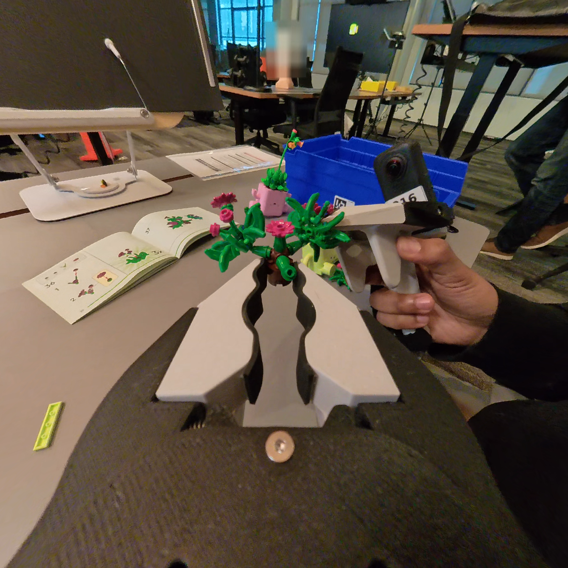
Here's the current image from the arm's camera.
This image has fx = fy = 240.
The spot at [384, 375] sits 7 centimetres from the camera.
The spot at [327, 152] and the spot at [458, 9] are 737 centimetres apart.
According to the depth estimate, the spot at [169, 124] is 40 centimetres from the camera.
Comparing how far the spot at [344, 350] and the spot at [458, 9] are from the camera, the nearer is the spot at [344, 350].
